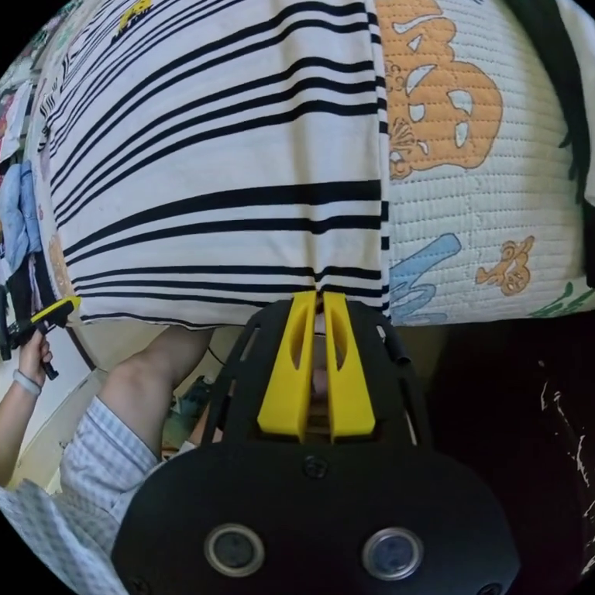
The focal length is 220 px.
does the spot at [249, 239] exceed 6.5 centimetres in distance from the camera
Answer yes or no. yes
